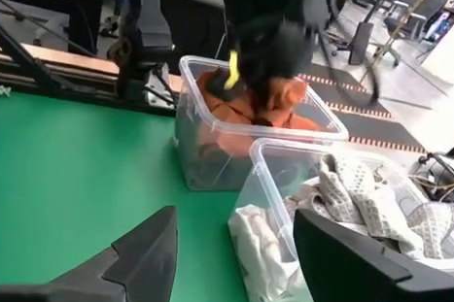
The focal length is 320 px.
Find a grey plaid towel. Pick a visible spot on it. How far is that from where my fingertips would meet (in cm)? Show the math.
Where the fingertips would meet: pixel (237, 218), depth ≈ 10.9 cm
Grey plaid towel: pixel (352, 199), depth ≈ 32.4 cm
Forward = object depth - fingertip depth = 32.4 - 10.9 = 21.5 cm
Right of the fingertips ≈ 13.9 cm
Down from the fingertips ≈ 1.8 cm
Distance = √(forward² + right² + down²) = √(21.5² + 13.9² + 1.8²) = 25.7 cm
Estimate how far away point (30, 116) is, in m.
0.46
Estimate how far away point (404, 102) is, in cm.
376.8
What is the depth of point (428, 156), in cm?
282.0
